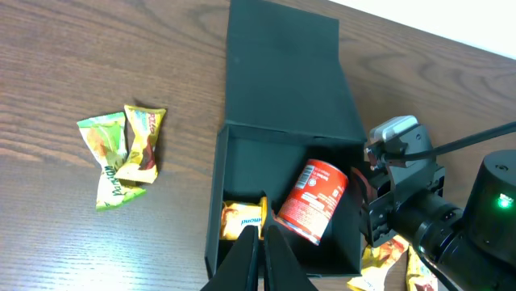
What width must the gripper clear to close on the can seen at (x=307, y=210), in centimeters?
Roughly 6.2 cm
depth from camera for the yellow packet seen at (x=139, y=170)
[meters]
Roughly 0.324 m
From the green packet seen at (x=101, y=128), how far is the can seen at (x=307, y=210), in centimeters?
Roughly 28.8 cm
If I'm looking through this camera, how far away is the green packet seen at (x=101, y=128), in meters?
Roughly 0.335 m
